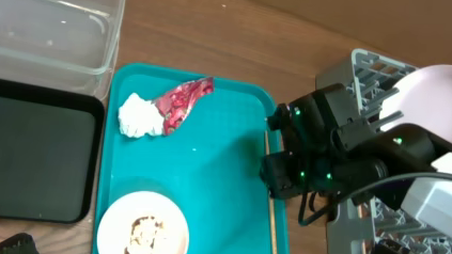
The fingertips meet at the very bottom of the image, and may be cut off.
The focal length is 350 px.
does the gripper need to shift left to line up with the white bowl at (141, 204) Yes
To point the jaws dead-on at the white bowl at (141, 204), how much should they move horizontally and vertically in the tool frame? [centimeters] 8.8 left, then 23.2 down
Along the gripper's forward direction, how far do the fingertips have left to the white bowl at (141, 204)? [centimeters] 31.7
